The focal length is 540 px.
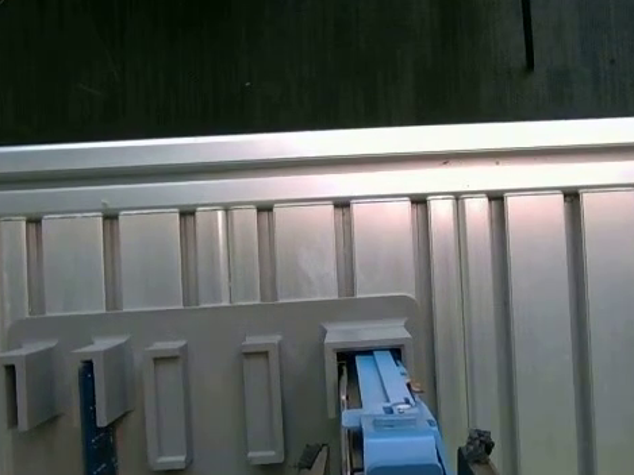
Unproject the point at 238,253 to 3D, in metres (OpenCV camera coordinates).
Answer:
(-0.039, 0.008, 0.275)

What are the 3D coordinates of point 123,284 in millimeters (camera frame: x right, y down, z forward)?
(-97, 24, 278)

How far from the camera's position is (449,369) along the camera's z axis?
268 millimetres

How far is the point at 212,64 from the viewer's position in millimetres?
1113

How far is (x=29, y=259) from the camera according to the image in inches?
11.14

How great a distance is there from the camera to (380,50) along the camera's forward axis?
109.1cm

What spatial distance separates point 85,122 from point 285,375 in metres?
1.02

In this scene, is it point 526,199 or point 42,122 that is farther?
point 42,122

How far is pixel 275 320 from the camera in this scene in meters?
0.27

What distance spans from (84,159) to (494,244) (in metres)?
0.21

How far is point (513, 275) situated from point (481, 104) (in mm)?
892

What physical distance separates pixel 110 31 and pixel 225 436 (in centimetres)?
107.8

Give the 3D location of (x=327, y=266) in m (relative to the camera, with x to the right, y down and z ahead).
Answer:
(0.006, 0.015, 0.272)

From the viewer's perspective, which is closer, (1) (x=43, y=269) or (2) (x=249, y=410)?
(2) (x=249, y=410)

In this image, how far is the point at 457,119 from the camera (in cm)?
107.8

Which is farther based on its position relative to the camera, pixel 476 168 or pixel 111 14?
pixel 111 14

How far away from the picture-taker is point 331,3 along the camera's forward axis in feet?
3.62

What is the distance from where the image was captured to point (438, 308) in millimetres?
268

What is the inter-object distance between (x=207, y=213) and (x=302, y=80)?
0.88 meters

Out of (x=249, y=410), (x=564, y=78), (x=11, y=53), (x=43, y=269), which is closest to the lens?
(x=249, y=410)

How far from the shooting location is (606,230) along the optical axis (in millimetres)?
266

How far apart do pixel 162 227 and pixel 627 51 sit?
1139mm

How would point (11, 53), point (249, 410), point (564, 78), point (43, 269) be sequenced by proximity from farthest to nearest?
1. point (11, 53)
2. point (564, 78)
3. point (43, 269)
4. point (249, 410)
